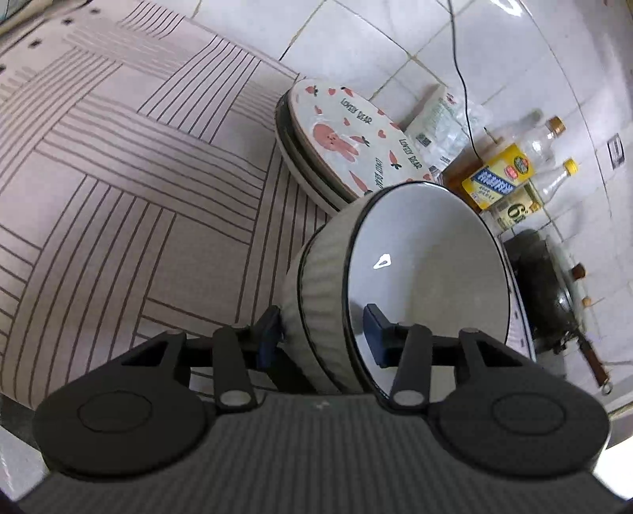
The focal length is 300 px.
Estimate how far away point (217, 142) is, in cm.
22.8
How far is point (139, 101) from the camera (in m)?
0.196
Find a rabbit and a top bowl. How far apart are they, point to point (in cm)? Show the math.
Rabbit: at (336, 138), depth ≈ 29.4 cm
Top bowl: at (427, 269), depth ≈ 18.2 cm
Offset in the image plane ≈ 13.7 cm
Depth offset = 29.4 - 18.2 = 11.2 cm
Total distance = √(offset in the image plane² + depth offset²) = √(13.7² + 11.2²) = 17.7 cm
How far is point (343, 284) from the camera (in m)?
0.107
